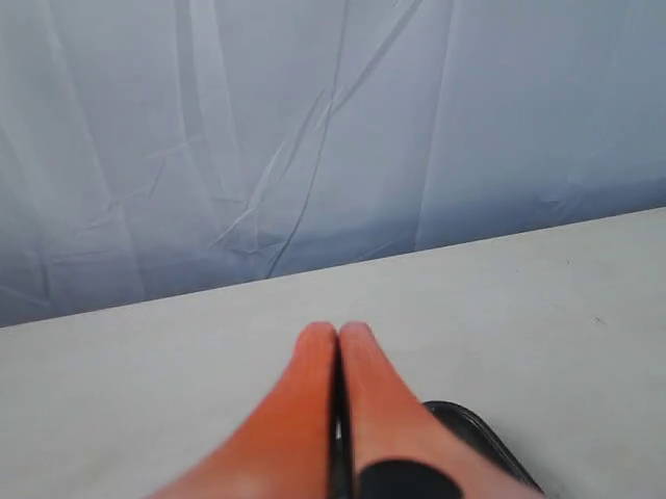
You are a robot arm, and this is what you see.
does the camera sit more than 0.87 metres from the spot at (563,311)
Nope

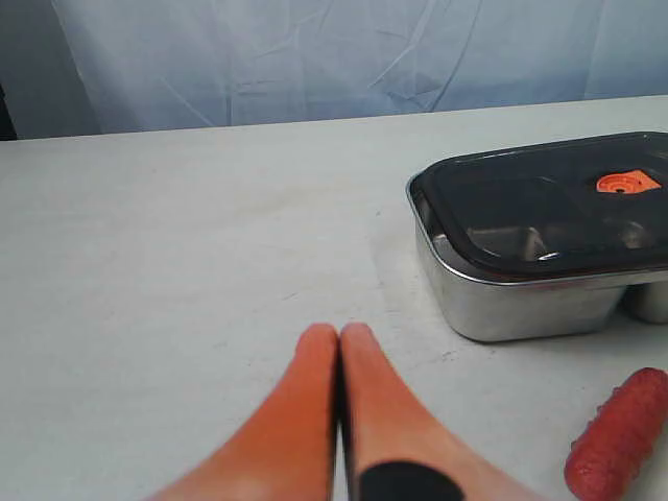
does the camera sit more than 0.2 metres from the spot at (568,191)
Yep

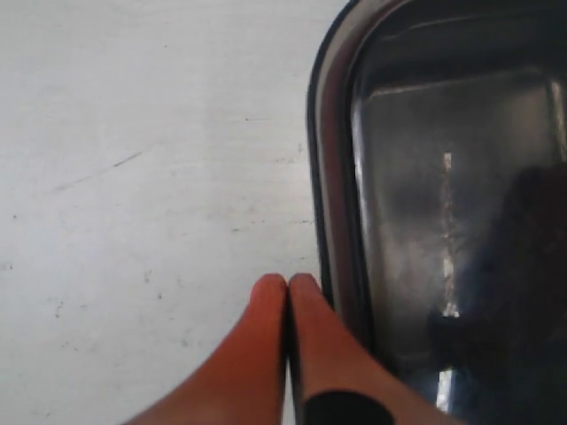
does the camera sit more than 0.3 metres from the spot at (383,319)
Nope

